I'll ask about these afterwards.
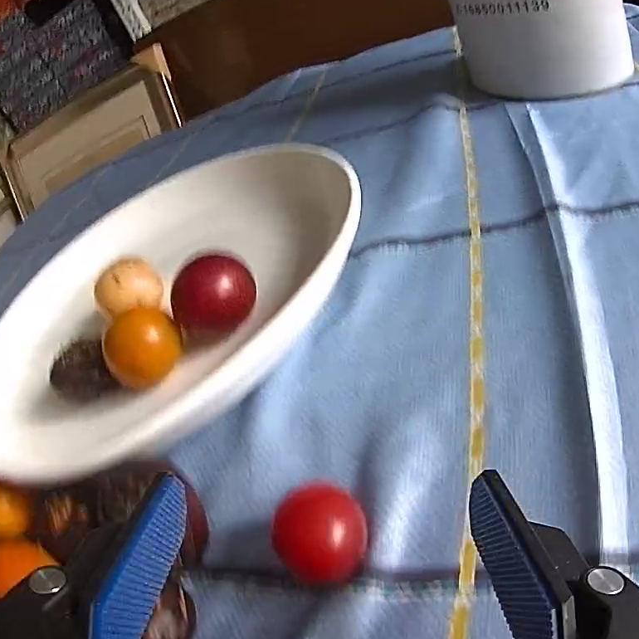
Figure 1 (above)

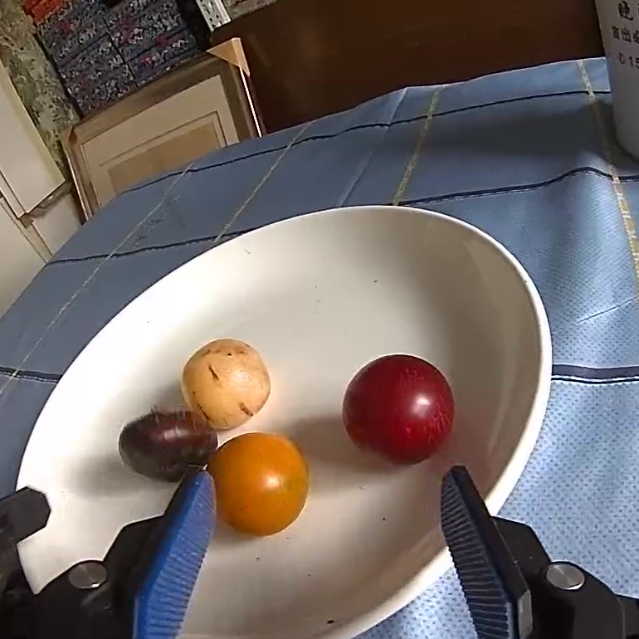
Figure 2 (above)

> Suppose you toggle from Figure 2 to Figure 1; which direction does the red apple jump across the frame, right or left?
left
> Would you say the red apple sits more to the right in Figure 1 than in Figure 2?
no
